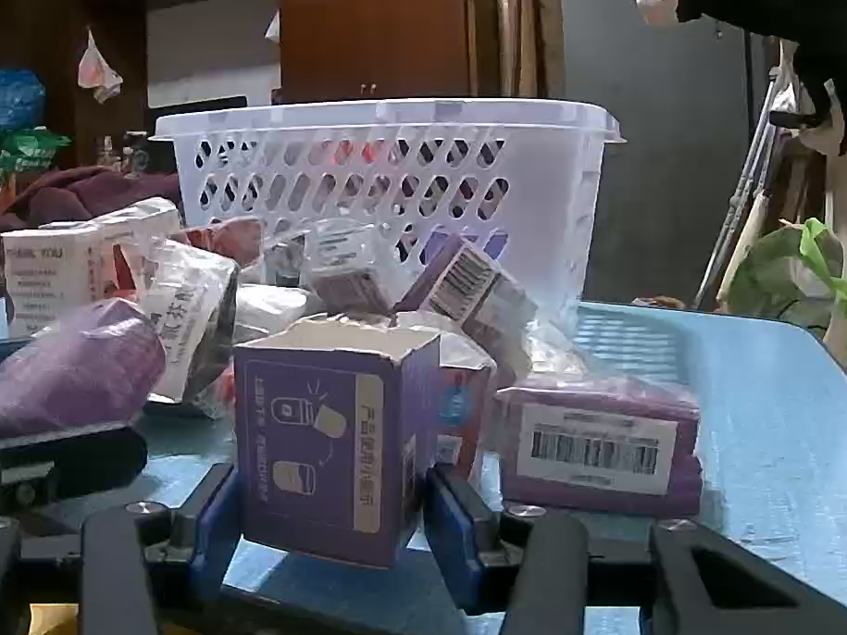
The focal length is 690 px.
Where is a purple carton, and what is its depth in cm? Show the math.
Pixel: (331, 448)
Opposite edges: (235, 429), (432, 451)
Apparent size = √((432 - 235)² + (451 - 429)²) = 198 px
Physical size ≈ 3.9 cm
Distance = focal length × physical size / apparent size = 690 × 3.9 / 198 = 13.6 cm
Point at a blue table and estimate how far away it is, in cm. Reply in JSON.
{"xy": [804, 484], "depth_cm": 19.5}
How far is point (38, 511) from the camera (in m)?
0.167
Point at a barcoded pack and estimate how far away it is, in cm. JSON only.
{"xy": [602, 448], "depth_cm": 18.7}
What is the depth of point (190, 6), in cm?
337.9
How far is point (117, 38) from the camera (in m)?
3.376
